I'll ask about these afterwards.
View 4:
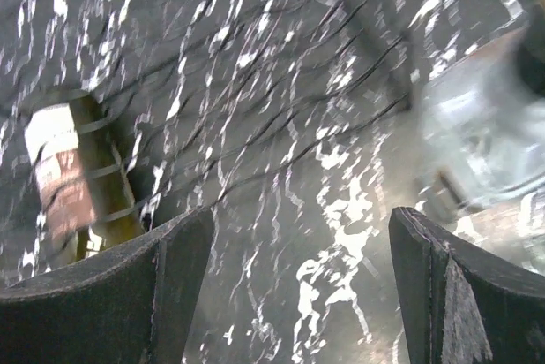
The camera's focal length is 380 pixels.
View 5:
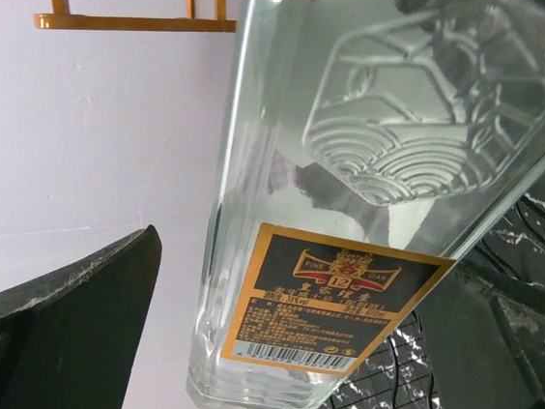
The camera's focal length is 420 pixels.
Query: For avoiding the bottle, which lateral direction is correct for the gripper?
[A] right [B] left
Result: B
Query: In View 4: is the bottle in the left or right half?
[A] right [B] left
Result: B
